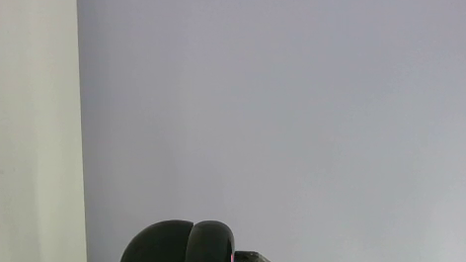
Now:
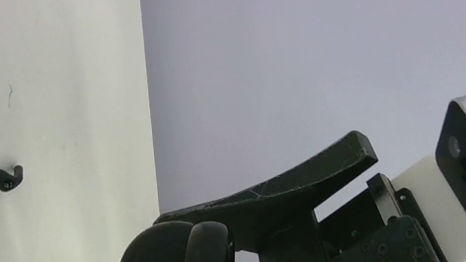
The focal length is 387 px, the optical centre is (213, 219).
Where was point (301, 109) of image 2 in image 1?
[227, 156]
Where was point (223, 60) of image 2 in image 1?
[156, 108]
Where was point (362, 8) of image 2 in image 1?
[279, 74]
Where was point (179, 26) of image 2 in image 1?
[115, 73]
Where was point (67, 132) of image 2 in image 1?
[7, 157]
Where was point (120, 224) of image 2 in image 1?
[50, 258]
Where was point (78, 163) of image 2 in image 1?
[15, 189]
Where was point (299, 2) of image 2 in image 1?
[226, 64]
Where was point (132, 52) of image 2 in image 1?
[70, 92]
